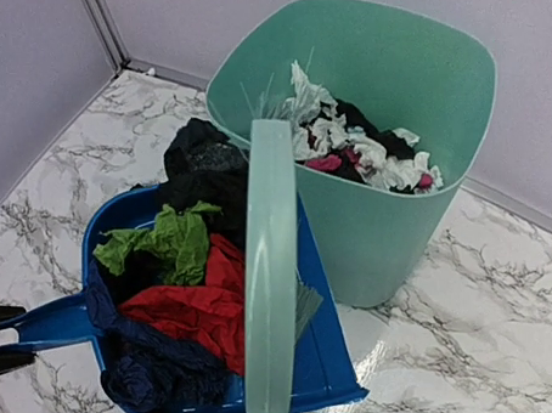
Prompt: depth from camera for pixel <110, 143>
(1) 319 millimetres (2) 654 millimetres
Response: 2

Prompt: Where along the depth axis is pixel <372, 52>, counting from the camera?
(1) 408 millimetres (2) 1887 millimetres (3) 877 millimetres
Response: 1

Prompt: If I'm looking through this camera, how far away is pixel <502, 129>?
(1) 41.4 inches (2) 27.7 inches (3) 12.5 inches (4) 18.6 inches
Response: 4

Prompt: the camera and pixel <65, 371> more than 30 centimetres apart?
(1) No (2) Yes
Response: 2

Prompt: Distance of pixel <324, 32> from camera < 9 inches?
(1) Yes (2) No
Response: 2

